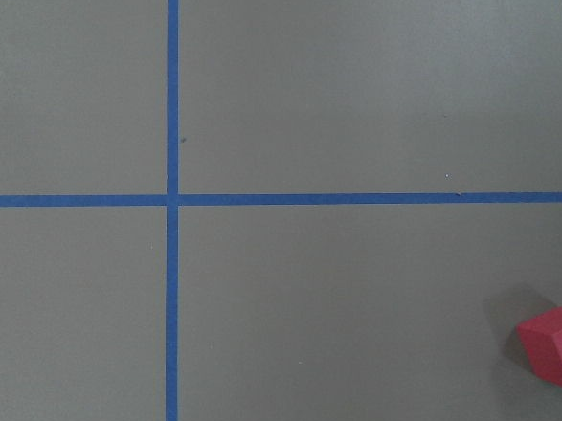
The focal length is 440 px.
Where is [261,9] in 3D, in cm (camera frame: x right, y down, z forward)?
(-1.8, -19.1, 42.3)

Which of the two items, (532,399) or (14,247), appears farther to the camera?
(532,399)

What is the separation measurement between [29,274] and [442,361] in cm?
37.6

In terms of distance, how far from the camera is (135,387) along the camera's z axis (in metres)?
0.378

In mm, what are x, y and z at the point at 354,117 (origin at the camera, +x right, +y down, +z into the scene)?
(70, -88, 422)

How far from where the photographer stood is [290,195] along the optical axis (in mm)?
409

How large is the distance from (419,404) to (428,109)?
0.903ft

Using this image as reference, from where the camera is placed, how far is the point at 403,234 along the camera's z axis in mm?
417

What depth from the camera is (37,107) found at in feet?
1.286

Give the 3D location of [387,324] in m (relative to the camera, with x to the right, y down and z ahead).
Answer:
(0.097, 0.105, 0.407)

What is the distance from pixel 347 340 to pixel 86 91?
1.065 feet

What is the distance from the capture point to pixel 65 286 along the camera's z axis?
14.97 inches

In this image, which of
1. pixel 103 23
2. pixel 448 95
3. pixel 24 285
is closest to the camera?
pixel 24 285

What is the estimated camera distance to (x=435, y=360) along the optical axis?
0.408m

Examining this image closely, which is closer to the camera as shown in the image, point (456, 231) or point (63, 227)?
point (63, 227)

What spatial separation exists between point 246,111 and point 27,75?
19.8cm

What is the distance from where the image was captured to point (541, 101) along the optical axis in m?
0.444

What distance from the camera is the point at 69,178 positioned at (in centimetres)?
38.9

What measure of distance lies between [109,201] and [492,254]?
1.172ft

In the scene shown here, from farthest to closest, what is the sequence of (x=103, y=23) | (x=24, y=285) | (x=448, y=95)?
(x=448, y=95), (x=103, y=23), (x=24, y=285)

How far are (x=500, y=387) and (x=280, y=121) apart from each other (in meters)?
0.320

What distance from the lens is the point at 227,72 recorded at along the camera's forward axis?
16.27 inches

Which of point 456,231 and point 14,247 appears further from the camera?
point 456,231
